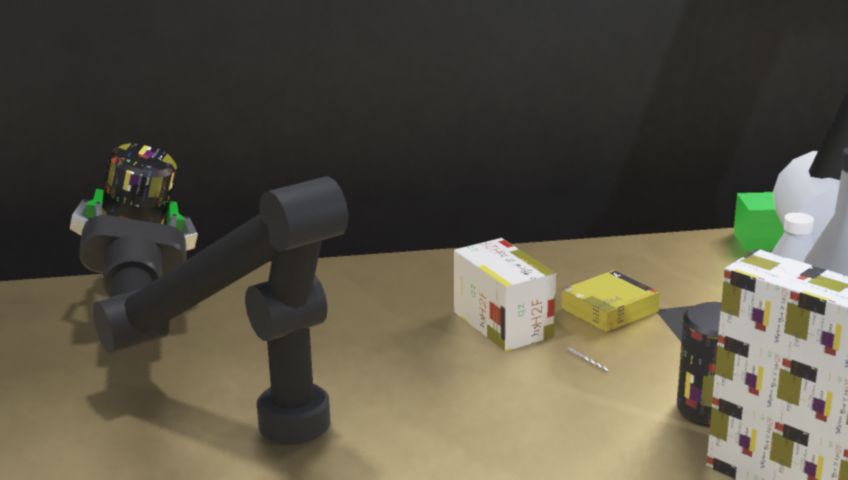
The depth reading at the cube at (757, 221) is 163 centimetres.
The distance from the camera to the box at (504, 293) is 138 centimetres.
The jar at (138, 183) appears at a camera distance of 146 centimetres.
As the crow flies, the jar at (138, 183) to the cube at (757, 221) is 80 centimetres.
